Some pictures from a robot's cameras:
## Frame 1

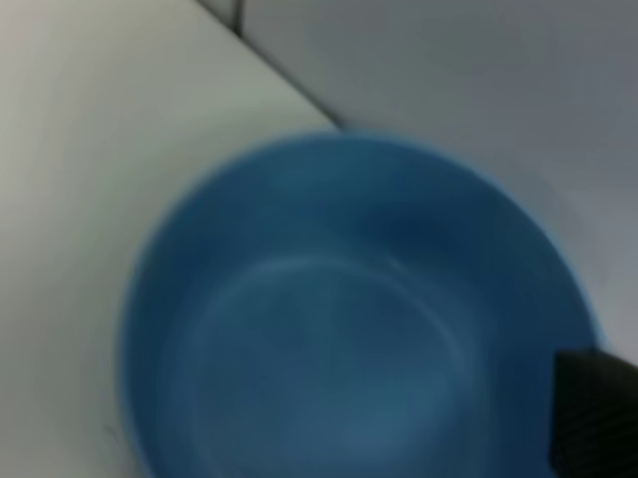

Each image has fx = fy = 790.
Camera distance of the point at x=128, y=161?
Close to 30.7 cm.
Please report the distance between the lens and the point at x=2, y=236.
Depth: 28.2 cm.
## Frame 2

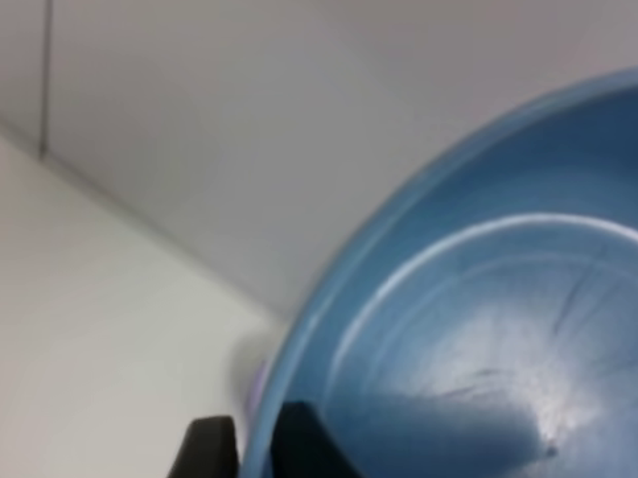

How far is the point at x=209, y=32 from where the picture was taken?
Roughly 44.6 cm from the viewpoint.
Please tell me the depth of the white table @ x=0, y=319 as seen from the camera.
It's 56.6 cm away.
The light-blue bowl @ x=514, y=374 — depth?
Close to 15.0 cm.
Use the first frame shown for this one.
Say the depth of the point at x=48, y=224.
Somewhere near 28.8 cm.
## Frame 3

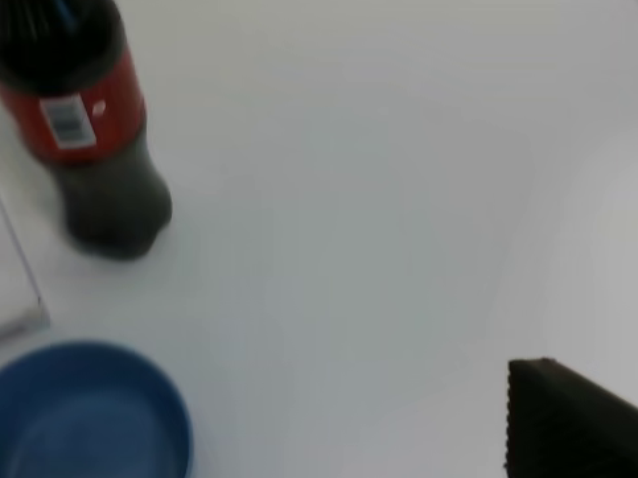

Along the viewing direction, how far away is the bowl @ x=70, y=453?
Looks like 41.6 cm.
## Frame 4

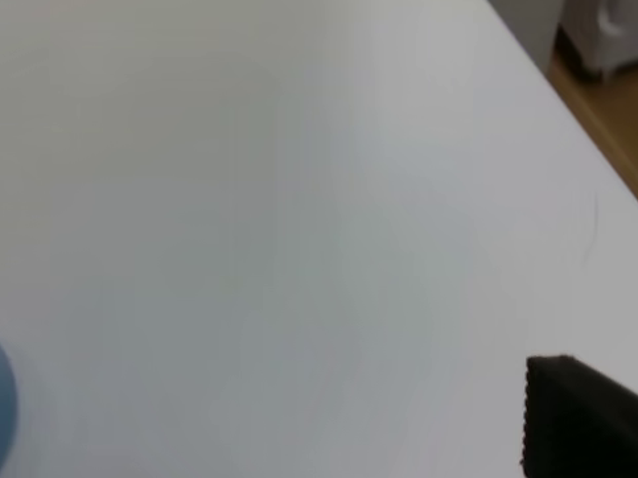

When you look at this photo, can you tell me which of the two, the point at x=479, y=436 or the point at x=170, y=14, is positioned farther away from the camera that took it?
The point at x=170, y=14.
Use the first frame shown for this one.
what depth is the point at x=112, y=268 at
That's 28.2 cm.
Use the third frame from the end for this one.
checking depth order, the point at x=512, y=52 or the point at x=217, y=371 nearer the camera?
The point at x=512, y=52 is nearer.
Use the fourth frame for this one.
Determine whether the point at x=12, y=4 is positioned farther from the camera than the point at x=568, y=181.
Yes.
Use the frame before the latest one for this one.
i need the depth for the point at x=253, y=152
Estimated at 53.9 cm.
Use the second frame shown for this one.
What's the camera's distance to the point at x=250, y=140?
That's 49.3 cm.
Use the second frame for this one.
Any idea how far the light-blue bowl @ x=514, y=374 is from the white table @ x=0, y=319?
Somewhere around 49.4 cm.
